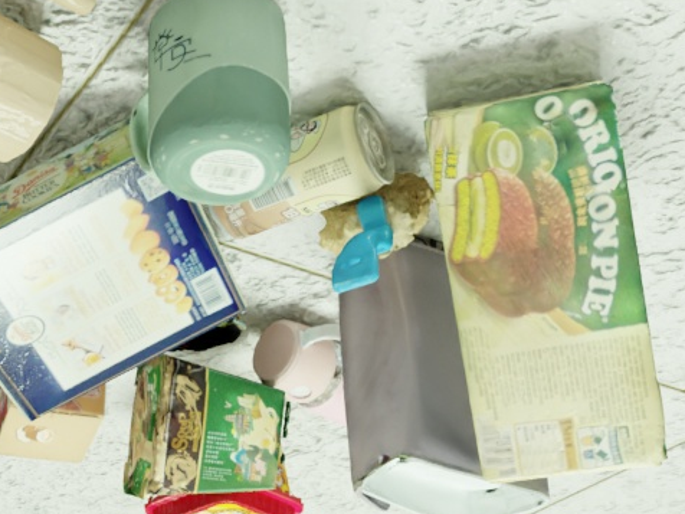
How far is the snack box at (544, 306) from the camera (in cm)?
83.2
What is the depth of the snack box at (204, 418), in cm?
105.6
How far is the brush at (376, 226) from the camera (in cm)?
81.1
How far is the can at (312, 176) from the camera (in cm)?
86.5
